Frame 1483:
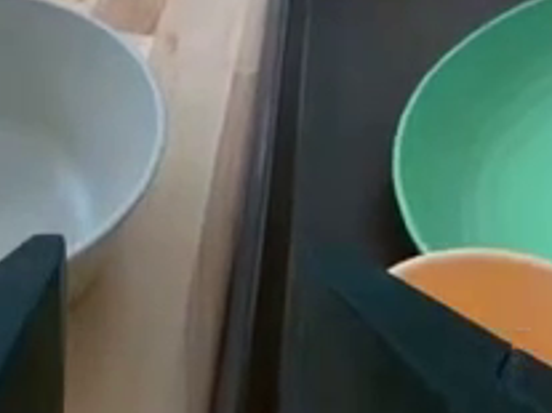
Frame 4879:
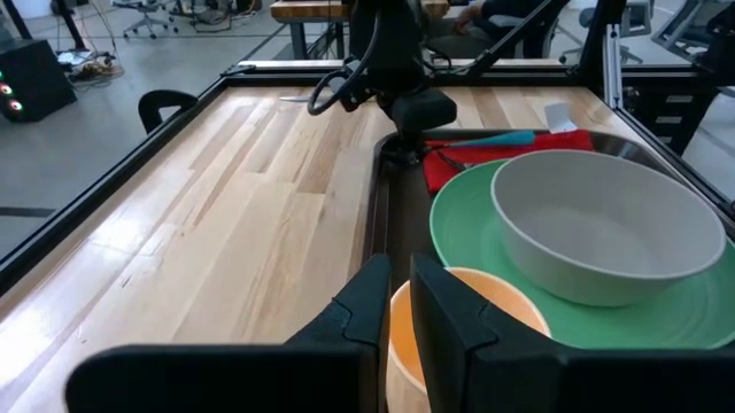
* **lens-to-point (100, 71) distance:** 3.485 meters
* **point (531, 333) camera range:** 0.063 meters
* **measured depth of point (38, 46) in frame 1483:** 0.350 meters
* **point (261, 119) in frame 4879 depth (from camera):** 0.653 meters
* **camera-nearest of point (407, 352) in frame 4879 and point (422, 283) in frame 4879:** point (422, 283) in frame 4879
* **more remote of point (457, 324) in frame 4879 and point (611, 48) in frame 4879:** point (611, 48) in frame 4879
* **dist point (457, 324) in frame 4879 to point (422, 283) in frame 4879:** 0.023 meters
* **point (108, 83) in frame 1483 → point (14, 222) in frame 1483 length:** 0.070 meters
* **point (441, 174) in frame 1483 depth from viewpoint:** 0.361 meters
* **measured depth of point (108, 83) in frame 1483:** 0.335 meters
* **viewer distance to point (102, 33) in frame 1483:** 0.334 meters
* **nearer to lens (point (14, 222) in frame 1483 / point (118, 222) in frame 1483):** point (118, 222) in frame 1483
